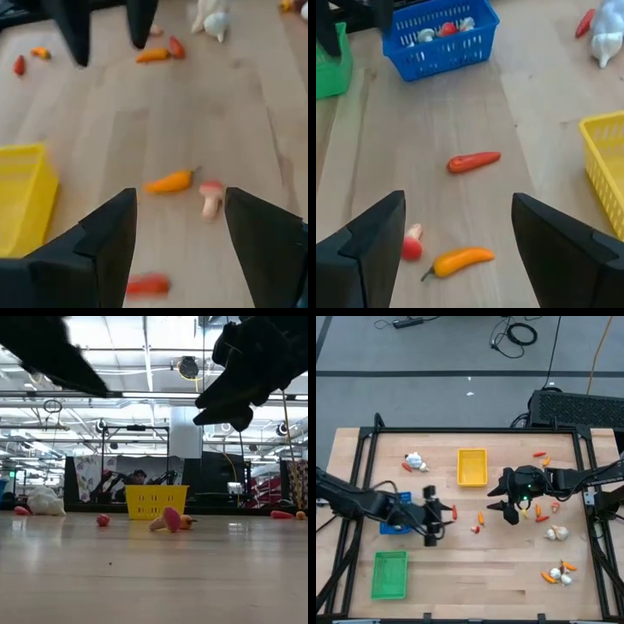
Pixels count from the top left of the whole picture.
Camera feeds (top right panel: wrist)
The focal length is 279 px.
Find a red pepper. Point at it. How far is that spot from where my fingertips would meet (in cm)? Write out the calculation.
Where the fingertips would meet: at (461, 203), depth ≈ 10.9 cm
Red pepper: at (473, 161), depth ≈ 28.6 cm
Forward = object depth - fingertip depth = 28.6 - 10.9 = 17.7 cm
Right of the fingertips ≈ 2.9 cm
Down from the fingertips ≈ -1.3 cm
Distance = √(forward² + right² + down²) = √(17.7² + 2.9² + (-1.3)²) = 18.0 cm
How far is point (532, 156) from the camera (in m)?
0.28
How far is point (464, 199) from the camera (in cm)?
27.2
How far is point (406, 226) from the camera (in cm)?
26.8
